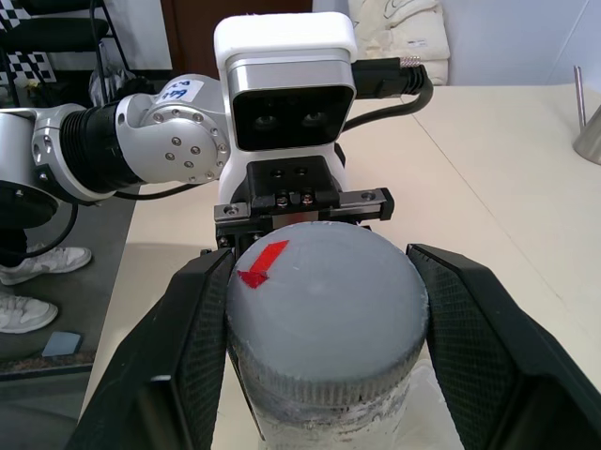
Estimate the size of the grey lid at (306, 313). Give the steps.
Physical size ≈ 4.5 cm
Endpoints: (227, 313), (427, 313)
Apparent size = 427 − 227 = 200 px
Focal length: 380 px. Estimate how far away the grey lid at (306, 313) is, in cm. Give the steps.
Depth = focal length × physical size / apparent size = 380 × 4.5 / 200 = 8.6 cm
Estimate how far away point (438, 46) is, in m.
1.123
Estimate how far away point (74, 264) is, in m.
1.328
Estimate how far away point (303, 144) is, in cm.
15.4
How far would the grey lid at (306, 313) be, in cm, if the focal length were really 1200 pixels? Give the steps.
Depth = focal length × physical size / apparent size = 1200 × 4.5 / 200 = 27.0 cm
